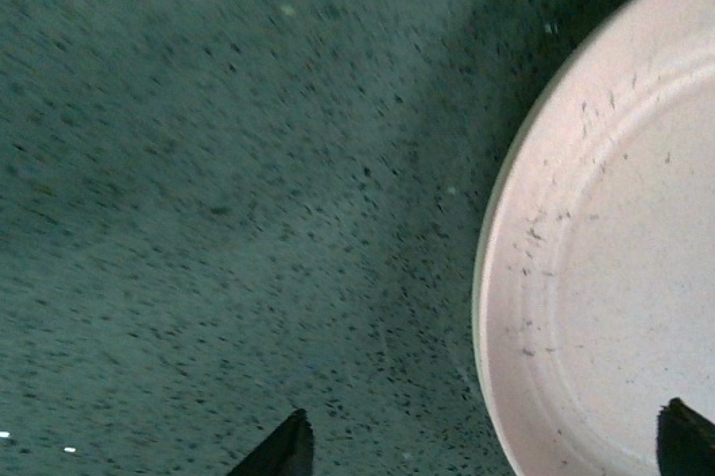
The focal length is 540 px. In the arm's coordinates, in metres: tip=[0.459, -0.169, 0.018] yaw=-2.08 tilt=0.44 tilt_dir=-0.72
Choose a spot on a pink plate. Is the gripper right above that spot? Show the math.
Pink plate: pixel (702, 248)
Going straight down, the gripper lands at: (425, 340)
Gap right in the picture ≈ 0.103 m
Gap up in the picture ≈ 0.037 m
Picture right, in the arm's axes = (cos(yaw), sin(yaw)) = (cos(-2.08), sin(-2.08)) = (-0.487, -0.873)
Picture up, in the arm's axes = (-sin(yaw), cos(yaw)) = (0.873, -0.487)
Move = gap right × picture right + gap up × picture up = 0.103 × (-0.487, -0.873) + 0.037 × (0.873, -0.487) = (-0.018, -0.108) m
Target = tip + move = (0.459, -0.169) + (-0.018, -0.108) = (0.441, -0.277) m
Distance to move = √((-0.018)² + (-0.108)²) = 0.109 m
Lined up (within 0.02 m)? 0.109 ≥ 0.02, so no
